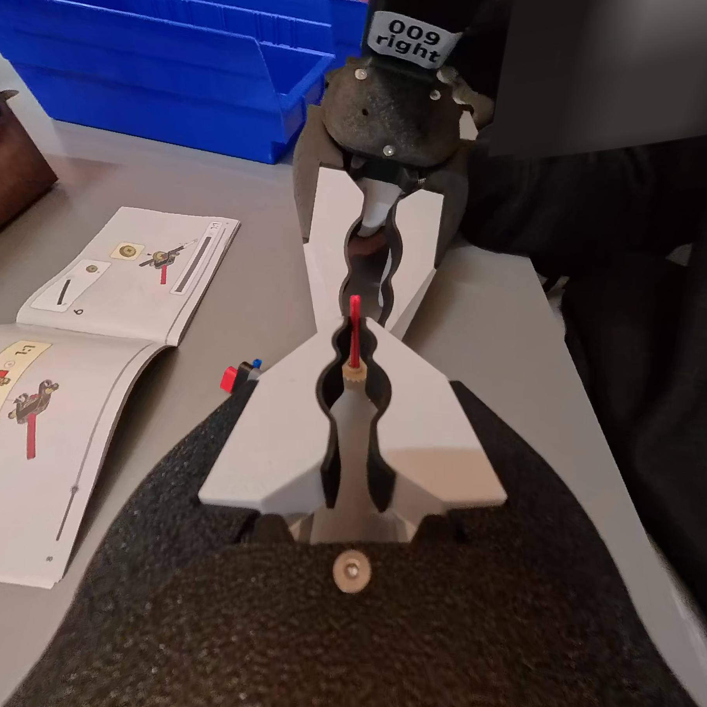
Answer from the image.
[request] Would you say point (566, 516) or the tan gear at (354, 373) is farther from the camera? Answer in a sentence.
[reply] Of point (566, 516) and the tan gear at (354, 373), the one sitting further away is the tan gear at (354, 373).
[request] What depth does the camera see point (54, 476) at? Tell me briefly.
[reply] Along the camera's viewing axis, point (54, 476) is 14.7 centimetres out.
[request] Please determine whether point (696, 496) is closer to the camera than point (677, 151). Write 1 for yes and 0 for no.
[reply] 1
